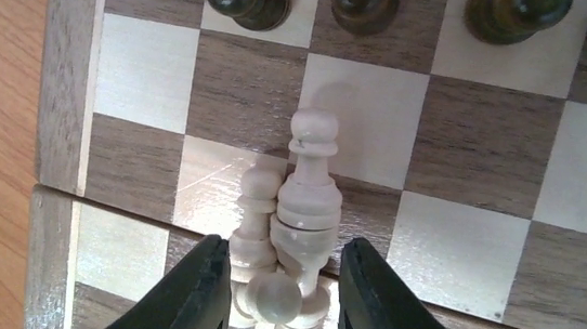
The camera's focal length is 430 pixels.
the small brown-and-cream checked wooden board at x=480, y=168 lateral side = right
the small brown-and-cream checked wooden board at x=480, y=168 z distance from camera (inches) = 4
